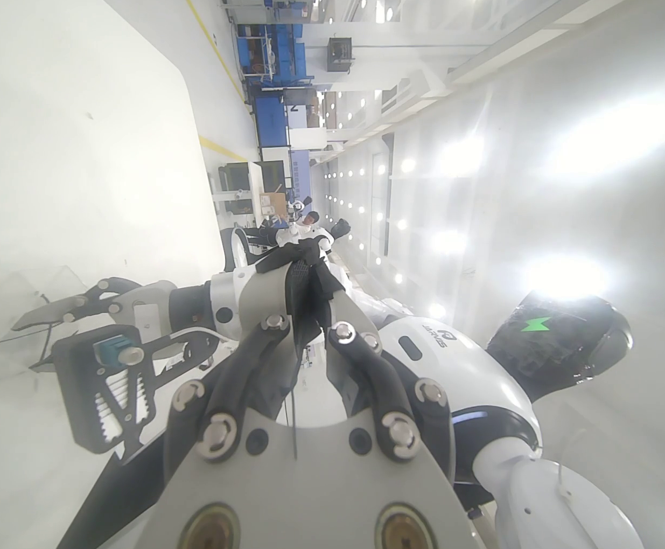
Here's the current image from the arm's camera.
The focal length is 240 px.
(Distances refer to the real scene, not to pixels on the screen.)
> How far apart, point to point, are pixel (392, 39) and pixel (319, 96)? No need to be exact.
Just about 2.0 meters.
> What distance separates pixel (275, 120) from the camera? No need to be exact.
5.2 meters or so.
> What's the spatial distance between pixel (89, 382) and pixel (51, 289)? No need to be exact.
approx 0.2 meters
